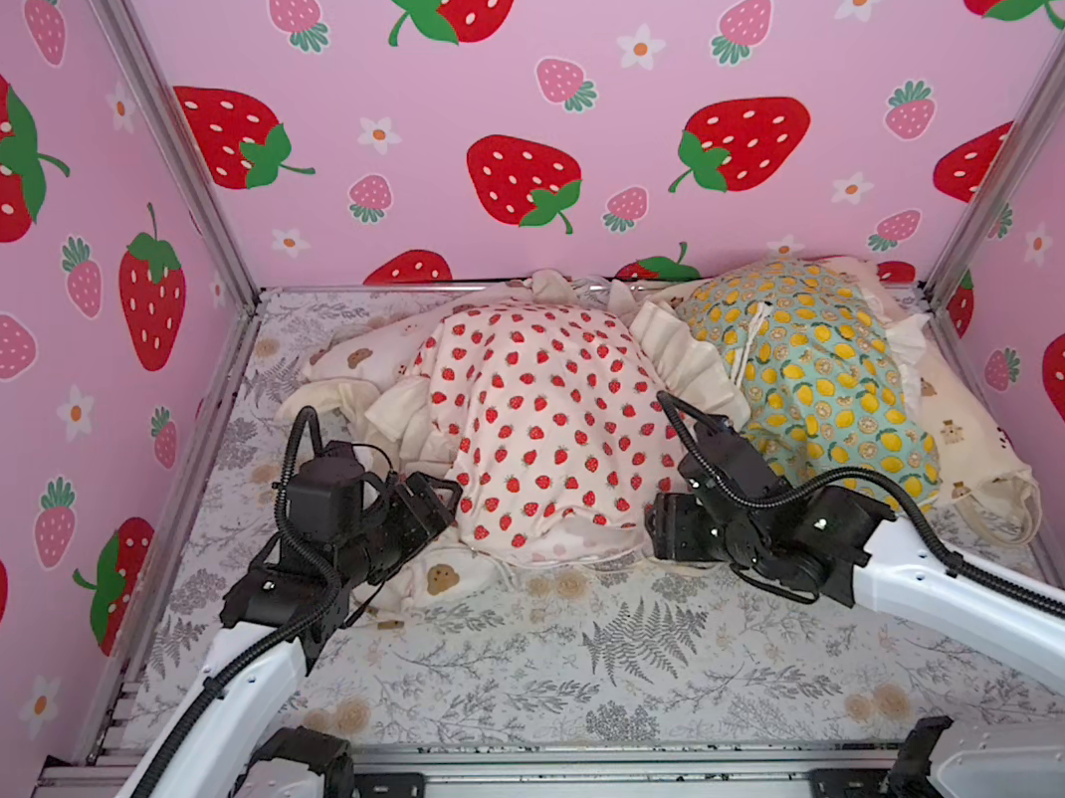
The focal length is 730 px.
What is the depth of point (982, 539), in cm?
95.2
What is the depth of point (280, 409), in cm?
102.4
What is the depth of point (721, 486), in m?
0.600
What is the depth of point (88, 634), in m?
0.872
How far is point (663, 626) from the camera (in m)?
0.885
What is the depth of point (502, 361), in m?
0.875
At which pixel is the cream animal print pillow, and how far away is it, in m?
(981, 471), 0.933 m
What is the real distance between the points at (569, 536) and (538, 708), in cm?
19.3
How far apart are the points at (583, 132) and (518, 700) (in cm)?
76.3
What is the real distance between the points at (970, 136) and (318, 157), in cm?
96.5
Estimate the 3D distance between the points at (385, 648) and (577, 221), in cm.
70.5
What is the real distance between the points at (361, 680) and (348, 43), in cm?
79.9
